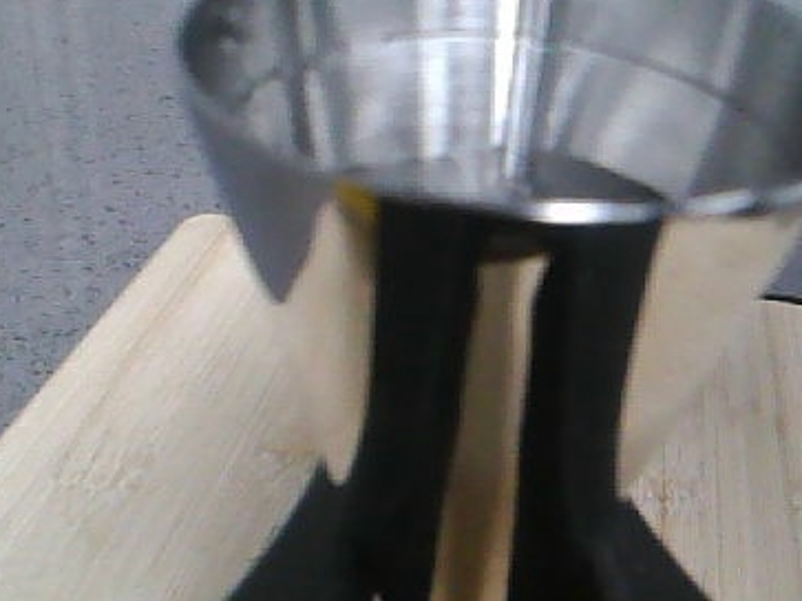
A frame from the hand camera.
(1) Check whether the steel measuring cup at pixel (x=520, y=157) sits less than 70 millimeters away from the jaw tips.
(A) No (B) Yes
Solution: (B) Yes
